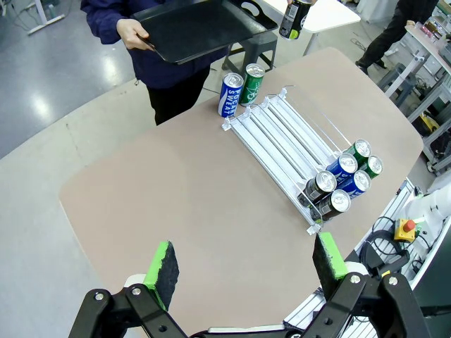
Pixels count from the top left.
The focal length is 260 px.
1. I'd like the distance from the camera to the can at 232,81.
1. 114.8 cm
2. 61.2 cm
2
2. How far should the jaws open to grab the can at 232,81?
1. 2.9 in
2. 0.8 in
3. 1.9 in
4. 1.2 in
3
